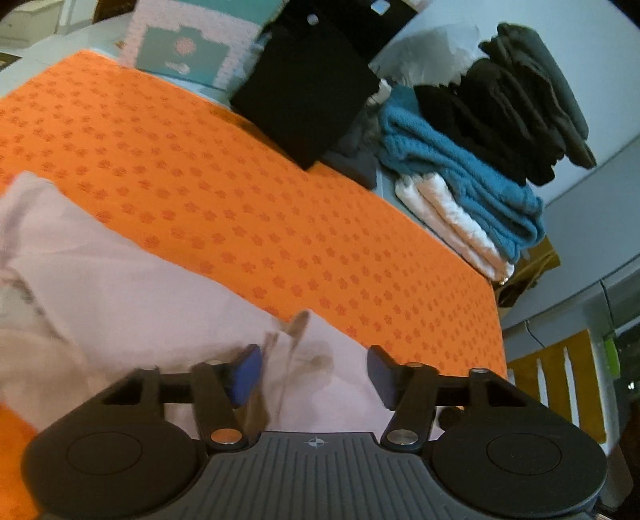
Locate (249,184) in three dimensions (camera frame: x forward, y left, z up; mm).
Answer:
(273, 64, 92)

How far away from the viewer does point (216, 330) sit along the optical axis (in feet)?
0.54

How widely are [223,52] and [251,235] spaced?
0.809ft

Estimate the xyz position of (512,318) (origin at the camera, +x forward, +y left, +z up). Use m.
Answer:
(1.074, -0.833, -0.164)

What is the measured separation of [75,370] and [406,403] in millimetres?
151

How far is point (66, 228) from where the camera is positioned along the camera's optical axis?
134 mm

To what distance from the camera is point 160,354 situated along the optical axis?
0.14 meters

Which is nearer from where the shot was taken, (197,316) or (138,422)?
(138,422)

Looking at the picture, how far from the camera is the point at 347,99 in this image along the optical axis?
0.33 metres

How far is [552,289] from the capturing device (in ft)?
3.08

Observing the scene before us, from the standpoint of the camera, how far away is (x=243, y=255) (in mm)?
233

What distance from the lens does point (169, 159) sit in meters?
0.23

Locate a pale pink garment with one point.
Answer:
(120,287)

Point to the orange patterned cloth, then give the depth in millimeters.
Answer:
(240,179), 269 millimeters

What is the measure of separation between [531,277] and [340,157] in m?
0.82

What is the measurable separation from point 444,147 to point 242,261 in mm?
335

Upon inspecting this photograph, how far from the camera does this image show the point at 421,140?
391mm

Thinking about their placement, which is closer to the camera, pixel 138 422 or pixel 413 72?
pixel 138 422

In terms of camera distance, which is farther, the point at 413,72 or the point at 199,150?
the point at 413,72
